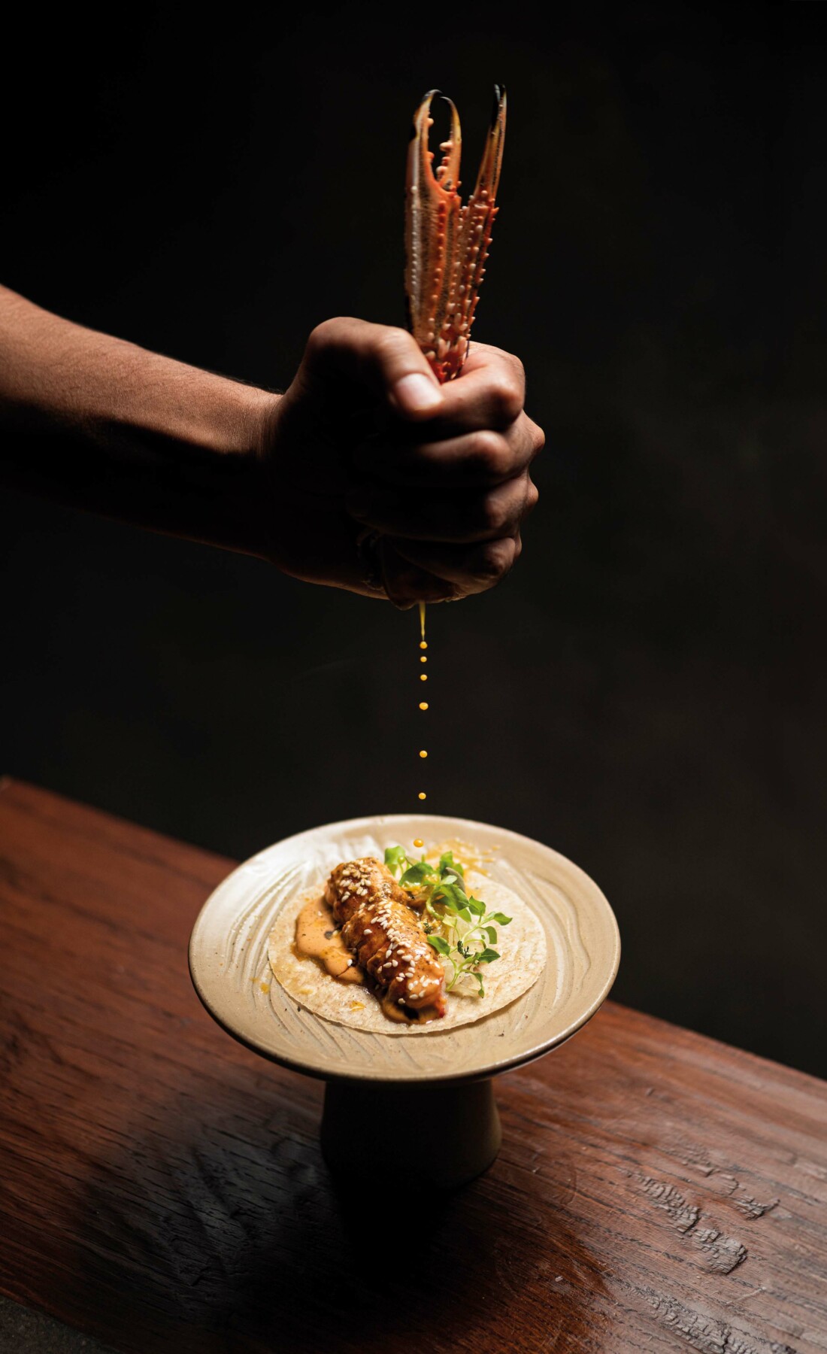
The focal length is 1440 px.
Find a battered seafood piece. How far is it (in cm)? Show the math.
Location: (387, 939)
Endpoints: (345, 861), (432, 1018)
Size in pixels = sqrt((432 - 345)^2 + (1018 - 861)^2) = 179 px
Real size ≈ 7.2 cm
Depth = focal length * real size / size in pixels = 1440 * 7.2 / 179 = 57.9 cm
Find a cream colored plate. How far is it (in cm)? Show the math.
Location: (425, 1054)
Endpoints: (189, 960), (616, 956)
Size in pixels = sqrt((616 - 189)^2 + (960 - 956)^2) = 427 px
Real size ≈ 17.0 cm
Depth = focal length * real size / size in pixels = 1440 * 17.0 / 427 = 57.3 cm
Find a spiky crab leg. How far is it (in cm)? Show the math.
Location: (448, 237)
Endpoints: (440, 381), (451, 101)
Size in pixels = sqrt((451 - 440)^2 + (381 - 101)^2) = 280 px
Real size ≈ 10.2 cm
Depth = focal length * real size / size in pixels = 1440 * 10.2 / 280 = 52.5 cm
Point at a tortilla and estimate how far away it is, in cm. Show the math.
Location: (461, 1003)
Endpoints: (279, 982), (544, 957)
Size in pixels = sqrt((544 - 279)^2 + (982 - 957)^2) = 266 px
Real size ≈ 10.7 cm
Depth = focal length * real size / size in pixels = 1440 * 10.7 / 266 = 57.9 cm
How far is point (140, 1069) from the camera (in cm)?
67.3
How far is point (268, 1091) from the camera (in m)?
0.67
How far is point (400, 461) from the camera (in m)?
0.54
